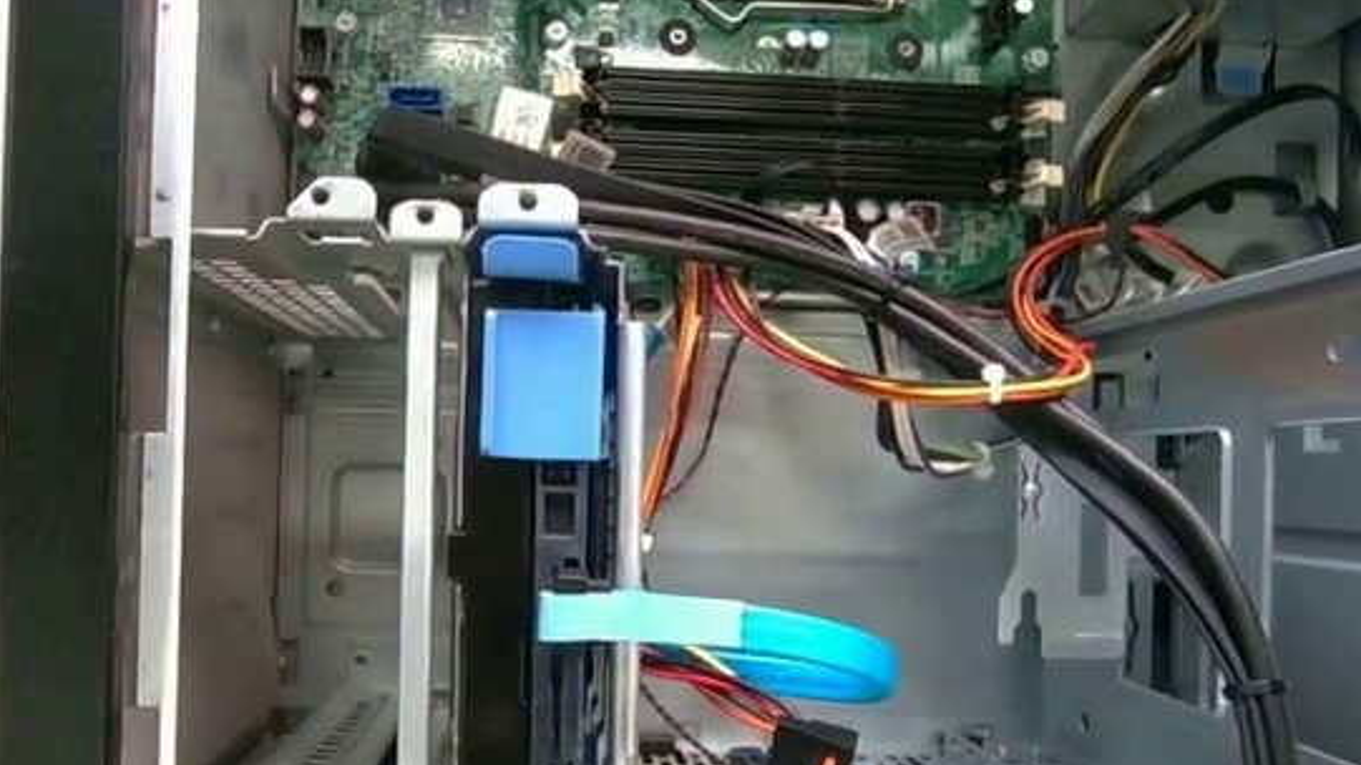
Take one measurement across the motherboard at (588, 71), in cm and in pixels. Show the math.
Real size ≈ 24.2 cm
Edge pixels: (298, 71), (1052, 71)
Size in the image = 1052 - 298 = 754 px
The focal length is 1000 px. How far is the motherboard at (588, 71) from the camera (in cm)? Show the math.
Depth = focal length * real size / size in the image = 1000 * 24.2 / 754 = 32.1 cm
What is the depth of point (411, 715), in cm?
17.6
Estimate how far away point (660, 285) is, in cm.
31.9
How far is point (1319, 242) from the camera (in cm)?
33.6
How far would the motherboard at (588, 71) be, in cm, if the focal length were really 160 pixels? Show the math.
Depth = focal length * real size / size in the image = 160 * 24.2 / 754 = 5.1 cm
